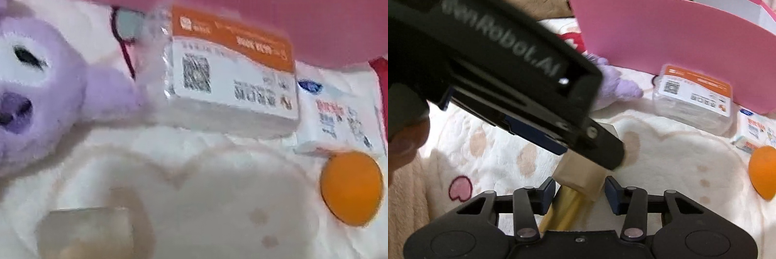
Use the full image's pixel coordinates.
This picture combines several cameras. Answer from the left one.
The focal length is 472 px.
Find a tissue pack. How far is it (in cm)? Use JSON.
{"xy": [225, 75], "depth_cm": 21.6}
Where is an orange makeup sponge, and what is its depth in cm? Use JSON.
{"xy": [350, 185], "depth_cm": 25.3}
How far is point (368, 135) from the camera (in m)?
0.281
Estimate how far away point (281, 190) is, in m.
0.254
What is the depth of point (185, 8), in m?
0.212
